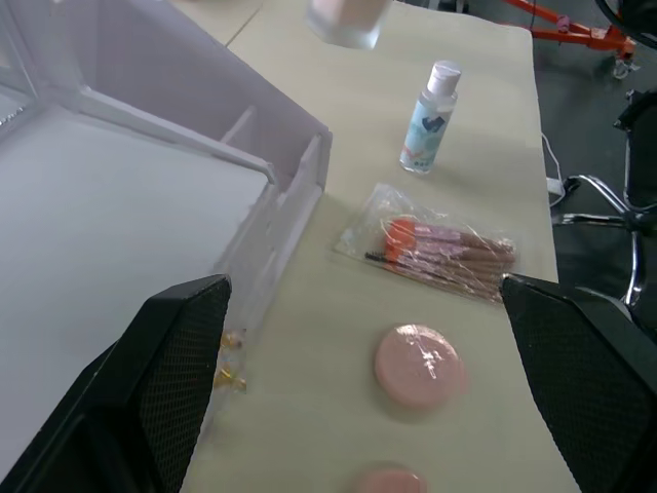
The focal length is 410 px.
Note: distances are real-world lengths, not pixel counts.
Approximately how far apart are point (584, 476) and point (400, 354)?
200 mm

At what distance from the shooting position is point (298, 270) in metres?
0.306

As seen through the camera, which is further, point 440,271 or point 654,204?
point 654,204

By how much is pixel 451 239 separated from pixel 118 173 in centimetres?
25.1

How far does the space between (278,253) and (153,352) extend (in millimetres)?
218

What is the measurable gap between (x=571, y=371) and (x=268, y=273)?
19.3 centimetres

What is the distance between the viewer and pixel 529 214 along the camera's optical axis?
0.363 m

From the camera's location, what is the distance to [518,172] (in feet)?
1.309

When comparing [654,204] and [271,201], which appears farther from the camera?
[654,204]

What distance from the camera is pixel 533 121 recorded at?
457 millimetres

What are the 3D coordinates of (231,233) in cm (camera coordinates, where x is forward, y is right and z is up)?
(17.1, -4.1, 0.5)

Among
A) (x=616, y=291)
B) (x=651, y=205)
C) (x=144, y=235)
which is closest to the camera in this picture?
(x=144, y=235)

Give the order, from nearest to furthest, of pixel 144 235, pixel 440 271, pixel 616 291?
pixel 144 235 → pixel 440 271 → pixel 616 291

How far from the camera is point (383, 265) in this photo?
1.029 ft

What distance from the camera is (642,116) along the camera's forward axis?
40.19 inches

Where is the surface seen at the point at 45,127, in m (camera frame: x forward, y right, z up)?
(0.193, -0.136, 0.057)

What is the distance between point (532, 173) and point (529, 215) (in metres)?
0.062

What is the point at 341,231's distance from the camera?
1.094 ft

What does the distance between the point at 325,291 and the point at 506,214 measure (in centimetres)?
18.5

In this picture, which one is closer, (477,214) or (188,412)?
(188,412)

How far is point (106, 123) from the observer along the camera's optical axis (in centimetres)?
19.9

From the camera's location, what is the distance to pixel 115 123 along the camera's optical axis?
0.199 meters

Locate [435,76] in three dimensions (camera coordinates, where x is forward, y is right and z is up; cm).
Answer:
(32.0, 8.6, 13.4)
